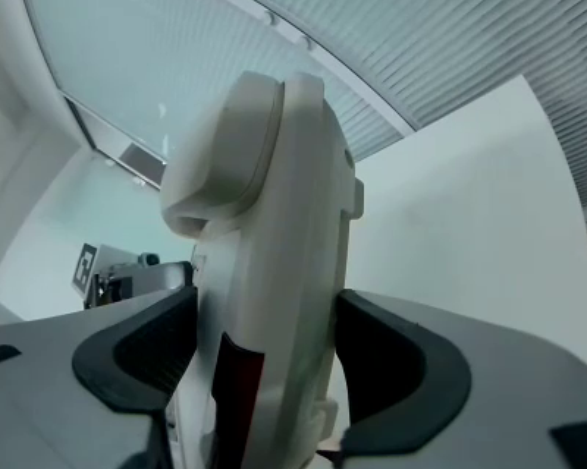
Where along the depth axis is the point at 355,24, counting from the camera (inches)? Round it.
12 in
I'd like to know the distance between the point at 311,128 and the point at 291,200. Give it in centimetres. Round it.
3 cm
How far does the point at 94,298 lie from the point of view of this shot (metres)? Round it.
0.18 m
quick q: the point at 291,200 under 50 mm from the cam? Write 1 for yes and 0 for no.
0
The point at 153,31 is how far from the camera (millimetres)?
386 mm
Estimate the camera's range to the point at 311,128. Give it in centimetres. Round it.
8 cm
